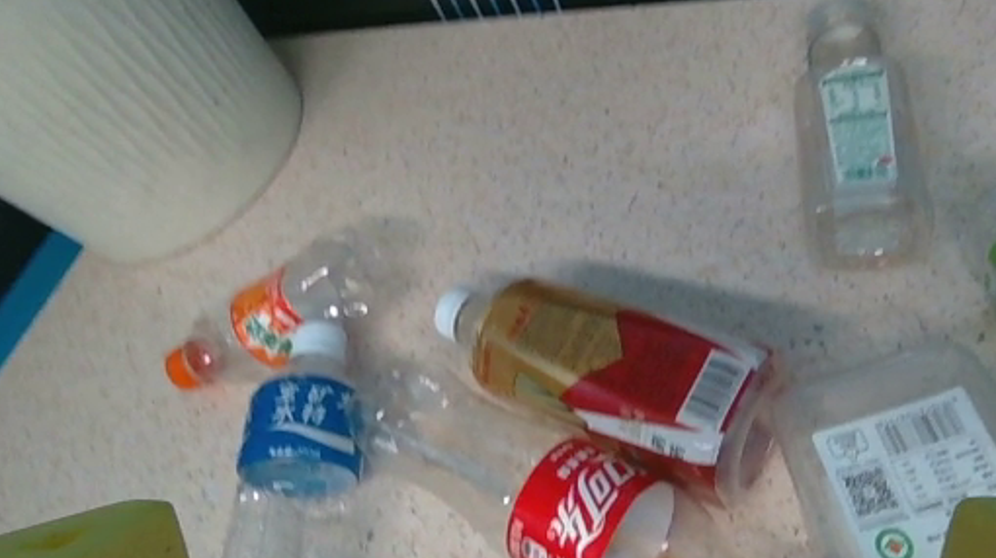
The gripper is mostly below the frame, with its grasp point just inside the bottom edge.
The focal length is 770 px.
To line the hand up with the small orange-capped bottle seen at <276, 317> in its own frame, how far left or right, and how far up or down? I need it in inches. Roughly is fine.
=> 6 inches left / 6 inches down.
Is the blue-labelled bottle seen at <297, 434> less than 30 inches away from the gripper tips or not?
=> Yes.
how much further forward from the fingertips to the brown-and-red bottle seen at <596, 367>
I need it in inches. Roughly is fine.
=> 8 inches.
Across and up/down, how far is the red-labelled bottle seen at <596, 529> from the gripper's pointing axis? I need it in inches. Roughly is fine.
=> The sideways and vertical offset from the gripper's axis to the red-labelled bottle seen at <596, 529> is 1 inch right and 6 inches down.
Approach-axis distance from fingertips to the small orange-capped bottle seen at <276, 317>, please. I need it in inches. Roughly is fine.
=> 12 inches.
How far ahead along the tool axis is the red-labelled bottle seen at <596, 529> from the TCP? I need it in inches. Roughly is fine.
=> 6 inches.
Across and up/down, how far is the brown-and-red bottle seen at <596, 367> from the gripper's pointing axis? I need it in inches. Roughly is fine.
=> 1 inch right / 5 inches down.
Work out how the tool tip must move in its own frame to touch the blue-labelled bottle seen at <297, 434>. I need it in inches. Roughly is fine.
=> Shift 5 inches left, 7 inches down and 9 inches forward.
